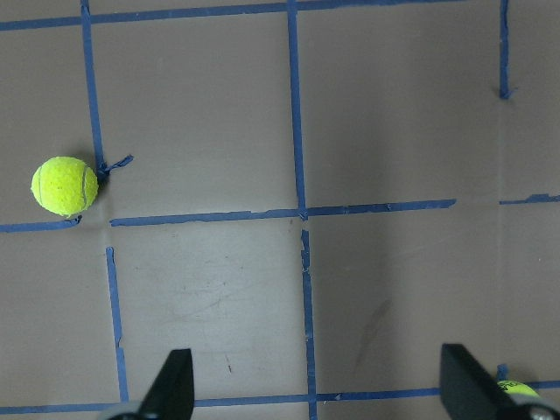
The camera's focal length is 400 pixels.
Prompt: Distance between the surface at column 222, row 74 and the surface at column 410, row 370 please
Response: 0.431 metres.

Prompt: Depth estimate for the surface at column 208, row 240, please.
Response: 0.495 metres.

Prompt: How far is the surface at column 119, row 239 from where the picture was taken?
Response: 0.496 metres.

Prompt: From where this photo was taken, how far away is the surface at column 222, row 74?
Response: 0.474 metres.

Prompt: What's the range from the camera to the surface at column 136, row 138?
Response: 0.483 metres.

